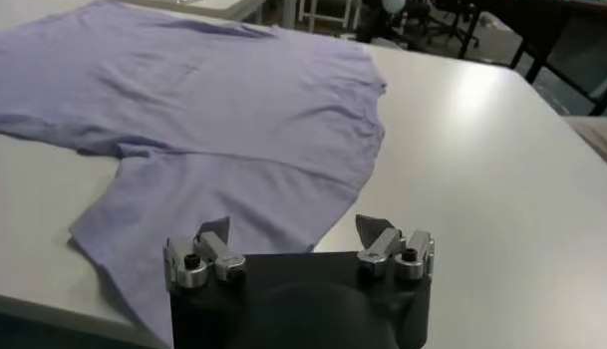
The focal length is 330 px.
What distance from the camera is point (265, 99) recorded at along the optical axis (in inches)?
16.74

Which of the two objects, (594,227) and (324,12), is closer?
(594,227)

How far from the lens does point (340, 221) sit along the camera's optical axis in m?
0.282

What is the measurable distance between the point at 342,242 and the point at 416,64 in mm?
453

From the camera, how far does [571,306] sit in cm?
24.1

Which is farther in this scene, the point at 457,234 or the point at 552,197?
the point at 552,197

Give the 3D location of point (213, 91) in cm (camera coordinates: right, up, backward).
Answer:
(-11.6, 10.7, -42.5)

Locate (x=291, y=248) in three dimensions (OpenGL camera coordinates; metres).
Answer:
(-0.009, -0.057, -0.253)

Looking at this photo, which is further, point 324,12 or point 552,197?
point 324,12

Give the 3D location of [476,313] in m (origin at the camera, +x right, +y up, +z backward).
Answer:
(0.120, -0.096, -0.228)

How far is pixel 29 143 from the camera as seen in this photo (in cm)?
31.5

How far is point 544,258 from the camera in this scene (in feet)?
0.897

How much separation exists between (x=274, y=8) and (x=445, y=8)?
1.801m

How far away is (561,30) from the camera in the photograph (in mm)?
1760

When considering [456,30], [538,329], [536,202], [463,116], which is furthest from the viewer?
[456,30]

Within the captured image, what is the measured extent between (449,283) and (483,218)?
0.091 meters

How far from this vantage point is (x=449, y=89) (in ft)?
1.716

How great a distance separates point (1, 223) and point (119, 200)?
79mm

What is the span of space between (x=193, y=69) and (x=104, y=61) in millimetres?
123

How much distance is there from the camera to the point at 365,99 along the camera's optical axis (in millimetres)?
459

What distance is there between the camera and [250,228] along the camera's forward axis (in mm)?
263

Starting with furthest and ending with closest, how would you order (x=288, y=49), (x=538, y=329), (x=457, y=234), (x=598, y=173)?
1. (x=288, y=49)
2. (x=598, y=173)
3. (x=457, y=234)
4. (x=538, y=329)

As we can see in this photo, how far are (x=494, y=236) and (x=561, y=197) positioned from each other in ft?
0.381
